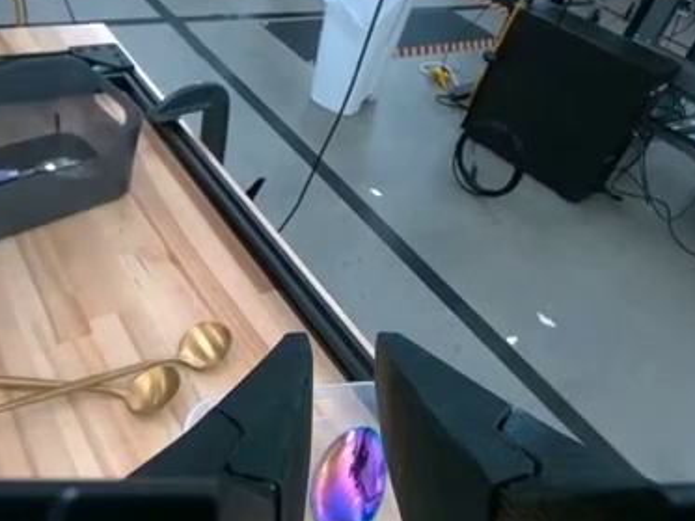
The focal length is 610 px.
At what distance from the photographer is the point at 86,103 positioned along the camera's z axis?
1.916 feet

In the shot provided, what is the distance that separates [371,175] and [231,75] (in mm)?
821

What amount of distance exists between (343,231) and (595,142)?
3.302 feet

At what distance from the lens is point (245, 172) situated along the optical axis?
204.3 cm

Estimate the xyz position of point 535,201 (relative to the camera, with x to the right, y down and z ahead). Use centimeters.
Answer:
(71.4, -22.6, 238.6)

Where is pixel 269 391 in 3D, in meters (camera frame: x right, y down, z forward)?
(-0.010, 0.017, 0.079)

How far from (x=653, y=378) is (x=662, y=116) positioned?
117.9cm

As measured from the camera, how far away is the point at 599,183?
7.808 feet

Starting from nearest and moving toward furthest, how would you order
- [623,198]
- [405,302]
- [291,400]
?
[291,400], [405,302], [623,198]

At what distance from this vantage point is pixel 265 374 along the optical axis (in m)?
0.085

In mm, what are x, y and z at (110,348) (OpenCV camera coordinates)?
(-174, 65, 432)

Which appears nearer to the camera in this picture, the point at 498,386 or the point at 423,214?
the point at 498,386

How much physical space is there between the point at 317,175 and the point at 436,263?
534 millimetres

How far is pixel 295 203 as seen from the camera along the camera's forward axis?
6.535ft

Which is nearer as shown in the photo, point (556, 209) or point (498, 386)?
point (498, 386)

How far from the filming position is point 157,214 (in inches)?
21.74

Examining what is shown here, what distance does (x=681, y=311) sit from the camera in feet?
6.866

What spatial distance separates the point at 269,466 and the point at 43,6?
10.271ft

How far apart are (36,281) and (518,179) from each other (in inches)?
83.48

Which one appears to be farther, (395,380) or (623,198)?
(623,198)

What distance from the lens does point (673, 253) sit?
7.733 ft

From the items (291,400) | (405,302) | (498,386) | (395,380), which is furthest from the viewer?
(405,302)

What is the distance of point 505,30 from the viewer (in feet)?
7.411
